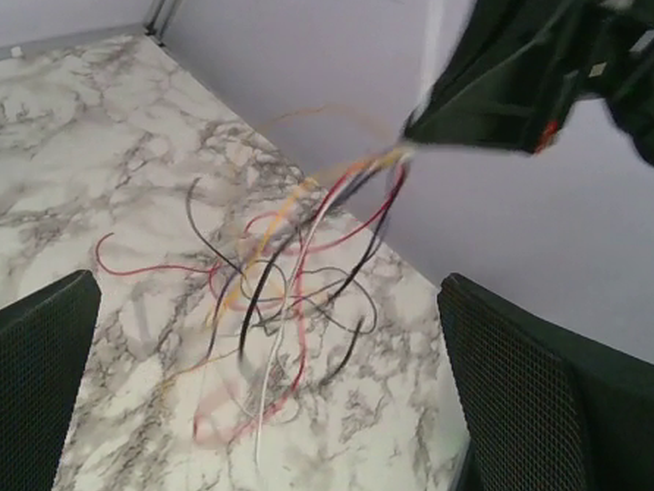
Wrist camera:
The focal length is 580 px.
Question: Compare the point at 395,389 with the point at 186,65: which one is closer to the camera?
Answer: The point at 395,389 is in front.

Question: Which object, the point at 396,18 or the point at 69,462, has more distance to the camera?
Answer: My answer is the point at 396,18.

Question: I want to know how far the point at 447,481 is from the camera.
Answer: Somewhere near 62.8 centimetres.

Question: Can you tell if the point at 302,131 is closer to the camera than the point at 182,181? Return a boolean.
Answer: False

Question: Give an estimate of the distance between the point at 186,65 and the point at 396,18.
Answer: About 37.7 centimetres apart.

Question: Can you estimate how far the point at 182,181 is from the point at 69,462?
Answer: Around 36.7 centimetres.

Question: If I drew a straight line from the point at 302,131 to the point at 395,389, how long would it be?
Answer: About 44.8 centimetres.

